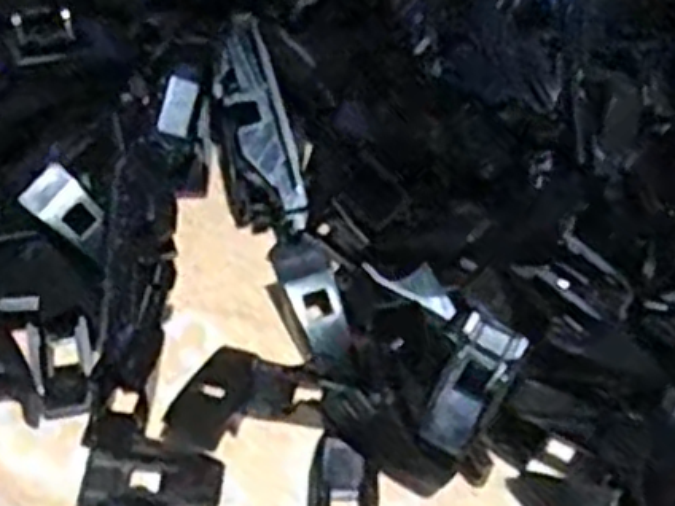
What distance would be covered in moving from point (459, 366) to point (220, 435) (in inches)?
3.01

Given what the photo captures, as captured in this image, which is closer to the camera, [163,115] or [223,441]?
[223,441]

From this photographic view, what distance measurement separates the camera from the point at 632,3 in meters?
0.322

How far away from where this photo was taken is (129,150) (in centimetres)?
32.6

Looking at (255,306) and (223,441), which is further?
(255,306)

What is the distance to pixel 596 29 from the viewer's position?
32.2cm

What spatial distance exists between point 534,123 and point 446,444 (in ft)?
0.368

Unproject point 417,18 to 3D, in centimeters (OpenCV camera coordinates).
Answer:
(2.9, -8.5, 34.2)

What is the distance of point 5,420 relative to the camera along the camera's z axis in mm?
295

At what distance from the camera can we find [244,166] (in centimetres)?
32.9

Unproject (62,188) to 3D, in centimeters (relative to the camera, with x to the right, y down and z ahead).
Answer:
(-8.9, -2.1, 30.9)

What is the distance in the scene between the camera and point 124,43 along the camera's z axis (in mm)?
336

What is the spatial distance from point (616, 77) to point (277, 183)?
11.9cm

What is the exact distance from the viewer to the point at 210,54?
34.0 cm

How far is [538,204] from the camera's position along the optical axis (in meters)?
0.306

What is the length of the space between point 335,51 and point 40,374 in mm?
150

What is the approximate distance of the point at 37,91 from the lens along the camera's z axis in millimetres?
327

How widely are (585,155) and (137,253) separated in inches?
5.77

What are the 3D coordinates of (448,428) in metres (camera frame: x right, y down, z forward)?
(0.032, 0.052, 0.277)

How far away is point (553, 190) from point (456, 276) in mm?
42
